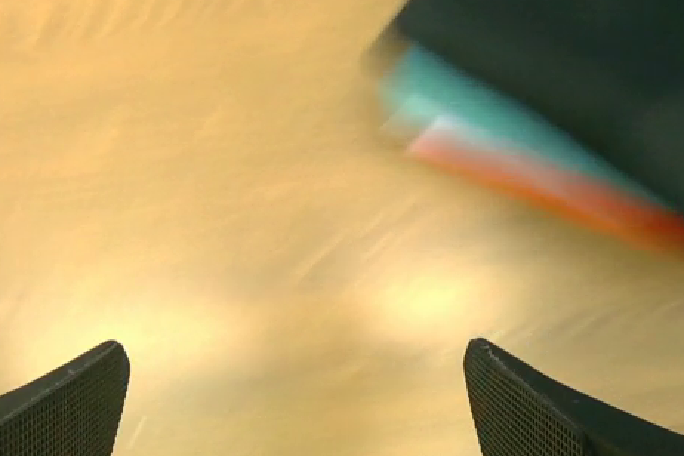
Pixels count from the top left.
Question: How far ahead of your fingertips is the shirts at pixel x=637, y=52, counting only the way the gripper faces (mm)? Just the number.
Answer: 162

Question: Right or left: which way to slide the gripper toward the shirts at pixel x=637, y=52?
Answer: right

